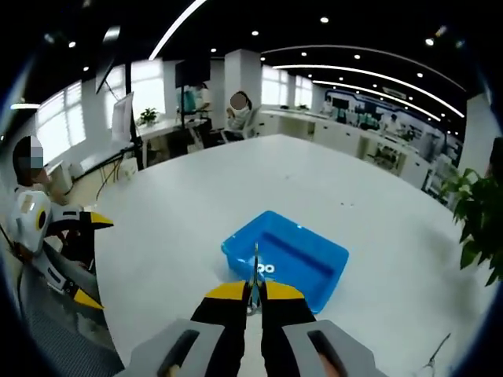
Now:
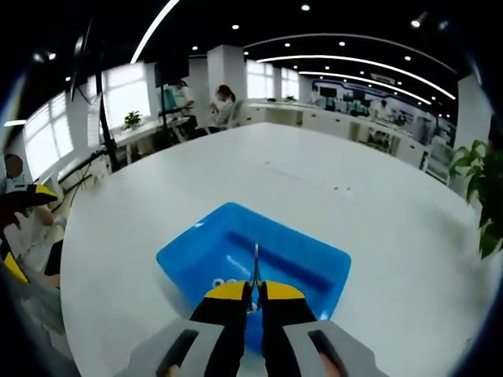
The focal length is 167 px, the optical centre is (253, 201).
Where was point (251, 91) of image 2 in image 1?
[265, 97]
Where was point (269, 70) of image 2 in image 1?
[284, 77]
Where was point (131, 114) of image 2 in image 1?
[147, 110]
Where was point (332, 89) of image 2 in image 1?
[344, 101]
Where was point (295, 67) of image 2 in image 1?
[309, 76]
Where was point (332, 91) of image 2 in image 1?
[344, 102]
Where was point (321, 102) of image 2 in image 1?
[333, 113]
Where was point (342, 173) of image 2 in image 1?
[347, 190]
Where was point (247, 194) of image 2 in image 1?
[272, 203]
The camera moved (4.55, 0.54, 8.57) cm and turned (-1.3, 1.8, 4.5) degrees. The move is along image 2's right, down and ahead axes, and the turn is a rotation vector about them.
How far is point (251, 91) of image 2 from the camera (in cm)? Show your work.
Same point in image 1: (265, 97)
Lens distortion: too large to triangulate
Depth by eye ~ 448.3 cm
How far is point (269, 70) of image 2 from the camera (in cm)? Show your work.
Same point in image 1: (284, 77)
Lens distortion: too large to triangulate
Depth by eye ~ 445.0 cm
